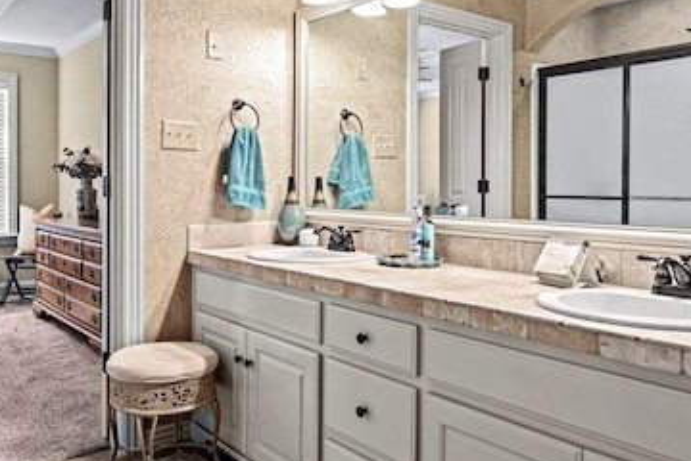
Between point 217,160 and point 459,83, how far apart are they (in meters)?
1.10

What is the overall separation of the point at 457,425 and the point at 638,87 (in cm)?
105

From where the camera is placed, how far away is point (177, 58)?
2.67 meters

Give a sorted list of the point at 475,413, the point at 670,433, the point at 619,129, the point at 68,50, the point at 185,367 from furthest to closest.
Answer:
1. the point at 68,50
2. the point at 185,367
3. the point at 619,129
4. the point at 475,413
5. the point at 670,433

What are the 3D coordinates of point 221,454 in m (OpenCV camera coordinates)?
(-0.49, 0.87, 2.58)

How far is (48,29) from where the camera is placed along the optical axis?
539cm

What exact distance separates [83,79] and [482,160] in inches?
183

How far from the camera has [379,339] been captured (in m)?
1.81

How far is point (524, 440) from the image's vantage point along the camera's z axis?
1.47m

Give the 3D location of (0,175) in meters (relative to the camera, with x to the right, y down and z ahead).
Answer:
(-3.36, -0.53, 6.07)

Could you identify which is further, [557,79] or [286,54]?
[286,54]

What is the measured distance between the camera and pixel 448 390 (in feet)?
5.38

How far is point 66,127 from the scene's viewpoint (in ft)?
20.1

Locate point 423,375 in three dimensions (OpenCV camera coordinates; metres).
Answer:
(0.19, 0.36, 1.70)

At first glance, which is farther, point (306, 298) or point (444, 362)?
point (306, 298)

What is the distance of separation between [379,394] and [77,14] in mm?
4391

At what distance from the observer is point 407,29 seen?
258cm

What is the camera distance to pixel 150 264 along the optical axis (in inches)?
105

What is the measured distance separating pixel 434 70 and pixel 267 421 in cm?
142

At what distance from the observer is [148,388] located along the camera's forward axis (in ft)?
7.26

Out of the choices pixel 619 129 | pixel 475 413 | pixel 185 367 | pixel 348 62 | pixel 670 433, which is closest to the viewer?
pixel 670 433

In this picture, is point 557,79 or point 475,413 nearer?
point 475,413

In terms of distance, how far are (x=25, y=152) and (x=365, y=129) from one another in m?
4.67
